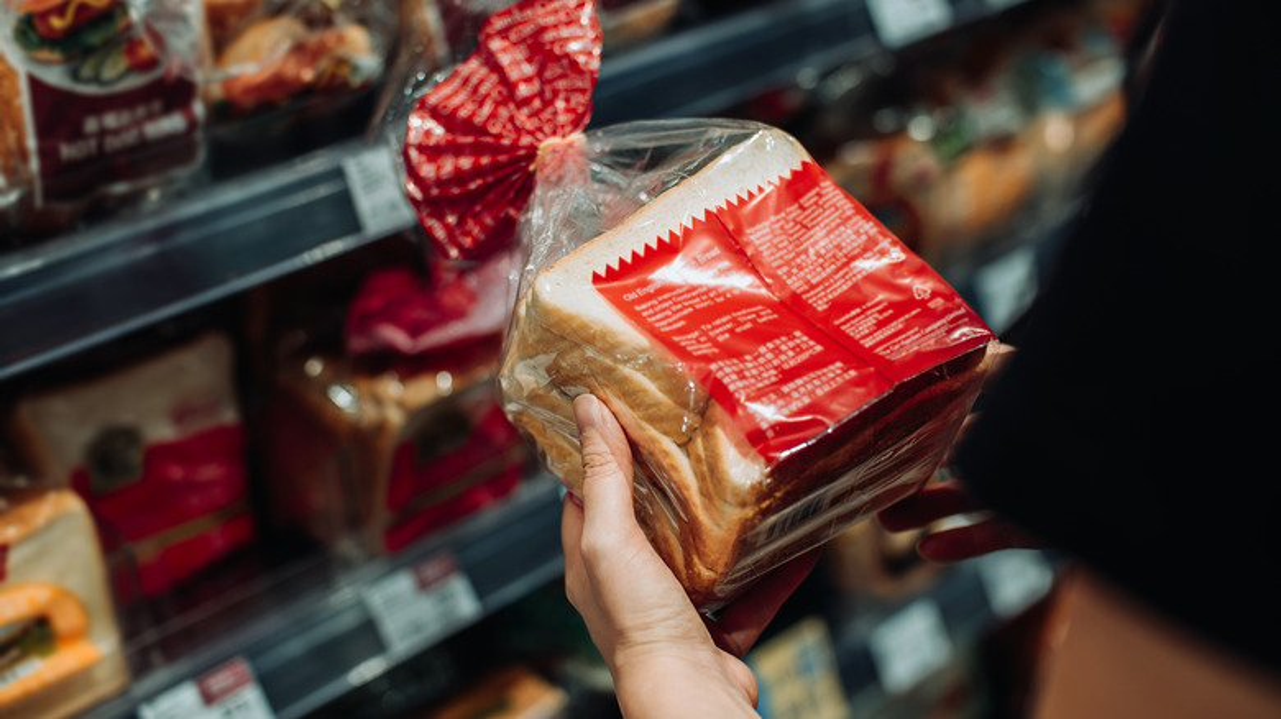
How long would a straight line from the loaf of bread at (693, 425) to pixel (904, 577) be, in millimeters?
603 millimeters
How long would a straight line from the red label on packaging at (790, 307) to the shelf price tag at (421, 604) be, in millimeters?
311 millimeters
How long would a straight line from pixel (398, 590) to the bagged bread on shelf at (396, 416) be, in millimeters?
90 millimeters
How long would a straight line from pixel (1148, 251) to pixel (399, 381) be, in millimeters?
459 millimeters
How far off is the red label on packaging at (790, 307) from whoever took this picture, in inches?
22.6 inches
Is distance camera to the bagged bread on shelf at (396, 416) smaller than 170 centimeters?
Yes
